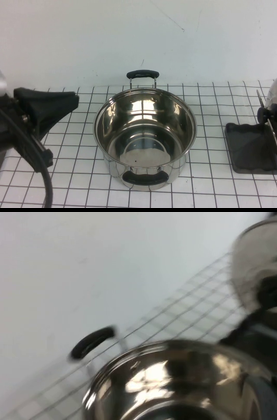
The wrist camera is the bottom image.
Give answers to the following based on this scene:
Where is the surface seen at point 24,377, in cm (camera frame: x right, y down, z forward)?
(-18.6, 10.0, 51.9)

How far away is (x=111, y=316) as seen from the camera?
2.032 ft

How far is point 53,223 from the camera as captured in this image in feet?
1.505

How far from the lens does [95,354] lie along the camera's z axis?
628 mm

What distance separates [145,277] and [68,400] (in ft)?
0.927

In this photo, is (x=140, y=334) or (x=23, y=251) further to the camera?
(x=140, y=334)

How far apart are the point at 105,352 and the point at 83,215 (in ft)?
0.884

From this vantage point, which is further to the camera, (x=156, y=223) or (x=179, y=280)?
(x=179, y=280)

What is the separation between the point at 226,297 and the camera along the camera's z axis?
29.12 inches

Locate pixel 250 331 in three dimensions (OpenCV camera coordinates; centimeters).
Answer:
(22.3, 3.0, 62.5)

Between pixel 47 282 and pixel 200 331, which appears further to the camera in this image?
pixel 200 331

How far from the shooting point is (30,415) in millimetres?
528

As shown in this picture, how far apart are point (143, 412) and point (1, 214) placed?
33.2 centimetres

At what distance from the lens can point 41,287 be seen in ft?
1.572

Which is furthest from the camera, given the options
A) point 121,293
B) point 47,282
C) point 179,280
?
point 179,280

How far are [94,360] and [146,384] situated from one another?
186mm

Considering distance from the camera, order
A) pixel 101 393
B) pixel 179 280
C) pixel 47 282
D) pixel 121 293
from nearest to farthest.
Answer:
1. pixel 101 393
2. pixel 47 282
3. pixel 121 293
4. pixel 179 280

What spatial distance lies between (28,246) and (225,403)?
34.9 centimetres

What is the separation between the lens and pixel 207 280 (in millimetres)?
801

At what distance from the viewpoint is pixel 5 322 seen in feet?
1.496

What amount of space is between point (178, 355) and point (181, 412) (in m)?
0.089

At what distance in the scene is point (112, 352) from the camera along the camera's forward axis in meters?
0.633

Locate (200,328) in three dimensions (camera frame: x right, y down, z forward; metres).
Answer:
(0.129, 0.025, 0.656)
